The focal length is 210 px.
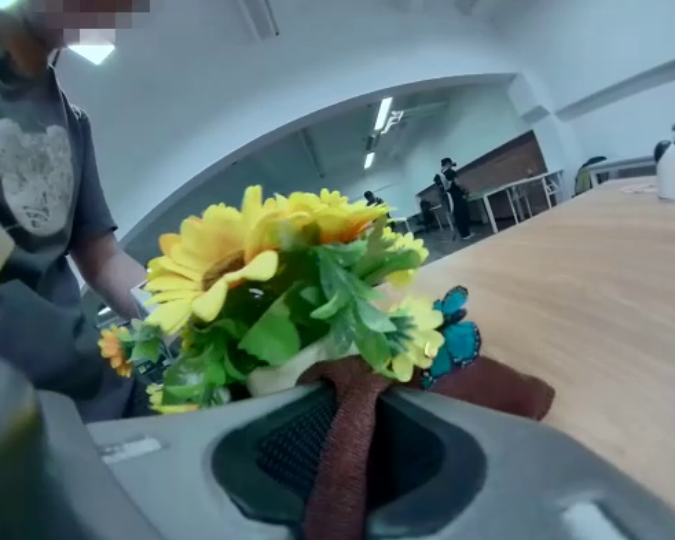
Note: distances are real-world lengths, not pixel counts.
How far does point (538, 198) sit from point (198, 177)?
452.0 cm

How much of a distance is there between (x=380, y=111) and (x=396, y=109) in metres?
0.414

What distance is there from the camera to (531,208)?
248.3 cm

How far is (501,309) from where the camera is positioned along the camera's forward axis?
18.2 cm

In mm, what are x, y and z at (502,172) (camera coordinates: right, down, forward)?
(2877, -1778, 2857)

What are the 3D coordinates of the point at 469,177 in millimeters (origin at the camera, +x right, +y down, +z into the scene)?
(2785, -2015, 3756)

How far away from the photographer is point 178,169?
6.049ft

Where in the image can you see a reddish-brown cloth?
(340, 476)

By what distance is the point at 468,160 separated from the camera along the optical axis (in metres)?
3.545

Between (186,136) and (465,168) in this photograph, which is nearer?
(186,136)

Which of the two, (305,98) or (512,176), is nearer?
(305,98)

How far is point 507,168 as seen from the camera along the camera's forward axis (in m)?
2.687

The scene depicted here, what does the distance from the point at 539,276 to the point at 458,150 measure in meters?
4.874

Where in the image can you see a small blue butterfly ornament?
(454, 337)

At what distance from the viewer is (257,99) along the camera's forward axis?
1705 millimetres

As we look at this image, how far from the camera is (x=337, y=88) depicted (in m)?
1.663

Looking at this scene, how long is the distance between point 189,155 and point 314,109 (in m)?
1.371

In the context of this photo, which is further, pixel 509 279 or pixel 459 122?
pixel 459 122

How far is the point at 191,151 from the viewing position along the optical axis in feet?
5.942
